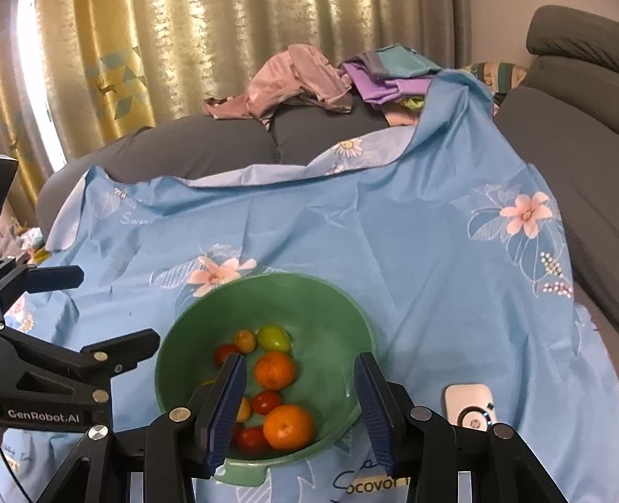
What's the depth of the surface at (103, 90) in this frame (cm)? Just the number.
74.4
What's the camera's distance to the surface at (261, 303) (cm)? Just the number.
32.2
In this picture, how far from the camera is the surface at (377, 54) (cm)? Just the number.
57.5
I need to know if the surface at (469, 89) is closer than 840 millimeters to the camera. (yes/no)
yes
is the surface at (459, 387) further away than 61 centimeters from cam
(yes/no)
no
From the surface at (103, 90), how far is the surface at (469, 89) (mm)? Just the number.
1160
